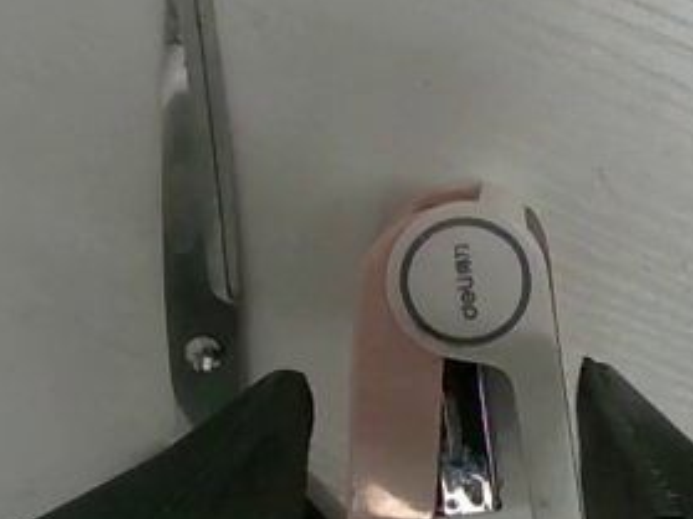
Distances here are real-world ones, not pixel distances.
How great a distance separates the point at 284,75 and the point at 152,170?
3.0 cm

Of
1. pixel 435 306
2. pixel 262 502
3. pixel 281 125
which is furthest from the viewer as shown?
pixel 281 125

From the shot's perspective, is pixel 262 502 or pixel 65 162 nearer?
pixel 262 502

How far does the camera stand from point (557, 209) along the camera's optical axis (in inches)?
6.92

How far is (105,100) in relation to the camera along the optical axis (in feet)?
0.60

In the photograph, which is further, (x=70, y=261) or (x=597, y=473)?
(x=70, y=261)

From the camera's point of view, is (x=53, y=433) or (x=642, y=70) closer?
(x=642, y=70)

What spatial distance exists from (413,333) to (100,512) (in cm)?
7.5

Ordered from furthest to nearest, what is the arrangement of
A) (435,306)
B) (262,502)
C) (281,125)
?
(281,125) > (435,306) > (262,502)

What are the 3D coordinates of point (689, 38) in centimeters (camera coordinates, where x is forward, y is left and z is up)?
(16.6, -6.0, 3.9)

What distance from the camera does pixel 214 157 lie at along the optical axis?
0.18 m

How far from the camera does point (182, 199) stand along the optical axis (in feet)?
0.60

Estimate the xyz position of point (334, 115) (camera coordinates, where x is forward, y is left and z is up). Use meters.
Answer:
(0.178, 0.002, 0.026)

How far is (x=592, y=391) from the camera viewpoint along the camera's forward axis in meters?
0.13

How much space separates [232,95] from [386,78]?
0.03 meters

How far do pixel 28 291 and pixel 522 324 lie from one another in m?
0.10

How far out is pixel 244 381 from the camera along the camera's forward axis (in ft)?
0.62

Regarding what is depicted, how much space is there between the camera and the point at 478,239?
155 millimetres

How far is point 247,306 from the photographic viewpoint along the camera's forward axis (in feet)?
0.61

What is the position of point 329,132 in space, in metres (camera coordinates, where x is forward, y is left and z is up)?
(0.179, 0.003, 0.023)

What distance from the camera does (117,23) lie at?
180mm

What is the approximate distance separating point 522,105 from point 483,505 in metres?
0.07
